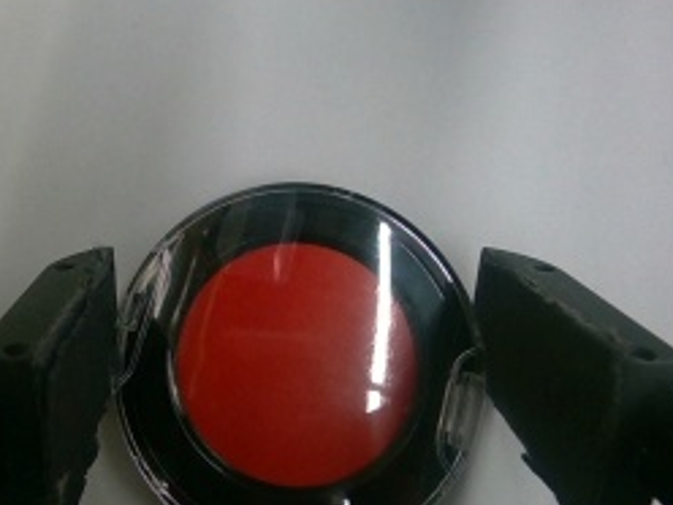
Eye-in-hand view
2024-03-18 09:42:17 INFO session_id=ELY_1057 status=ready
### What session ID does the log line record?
The session ID recorded is ELY_1057.

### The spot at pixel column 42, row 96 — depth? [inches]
Approximately 4.3 in

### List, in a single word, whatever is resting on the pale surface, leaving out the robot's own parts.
Container

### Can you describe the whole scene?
A round black container with a clear, shiny top and a red circular centre sits on a plain pale grey surface. Two dark gripper fingers flank it on the left and right. A bright streak of light reflects off the clear top.

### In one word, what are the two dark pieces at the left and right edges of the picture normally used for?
Gripping

